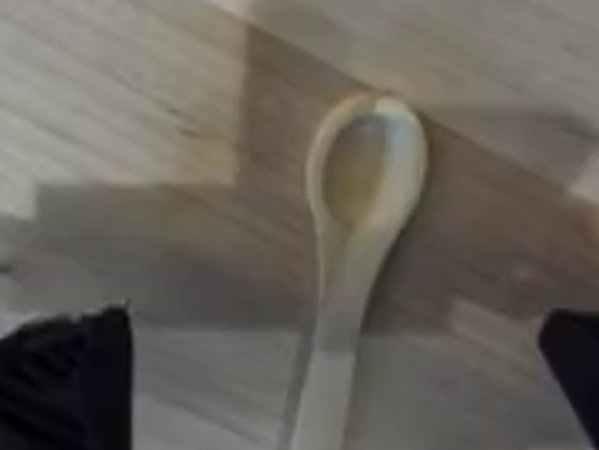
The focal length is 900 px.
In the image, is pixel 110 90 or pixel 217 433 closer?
pixel 110 90

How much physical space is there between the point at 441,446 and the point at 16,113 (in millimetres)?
134

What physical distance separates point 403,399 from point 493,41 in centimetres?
8.8

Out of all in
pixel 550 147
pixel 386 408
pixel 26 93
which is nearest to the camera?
pixel 26 93

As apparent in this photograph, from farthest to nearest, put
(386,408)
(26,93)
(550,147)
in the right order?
(386,408)
(550,147)
(26,93)

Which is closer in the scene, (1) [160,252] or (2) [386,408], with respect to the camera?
(1) [160,252]

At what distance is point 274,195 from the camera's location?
20.6cm

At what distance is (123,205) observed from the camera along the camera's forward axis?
201 mm

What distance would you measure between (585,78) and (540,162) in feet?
0.064

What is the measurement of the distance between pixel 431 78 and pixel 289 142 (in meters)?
0.032

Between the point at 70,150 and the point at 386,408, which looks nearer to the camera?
the point at 70,150

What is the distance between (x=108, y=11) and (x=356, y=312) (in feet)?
0.293

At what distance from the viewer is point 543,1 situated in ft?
0.649

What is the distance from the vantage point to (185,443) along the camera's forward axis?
227 mm

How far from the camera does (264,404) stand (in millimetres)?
226

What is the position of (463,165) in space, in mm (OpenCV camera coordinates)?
(35, -13, 210)

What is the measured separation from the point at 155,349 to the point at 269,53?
0.246 feet

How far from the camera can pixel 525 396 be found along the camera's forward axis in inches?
9.25

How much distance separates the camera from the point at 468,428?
0.237 meters

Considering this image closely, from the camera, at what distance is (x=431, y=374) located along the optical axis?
229 millimetres

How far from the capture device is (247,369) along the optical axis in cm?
22.2

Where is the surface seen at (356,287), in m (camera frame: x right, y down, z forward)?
(0.013, 0.015, 0.215)

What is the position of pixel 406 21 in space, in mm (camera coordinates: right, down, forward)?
(21, -42, 195)
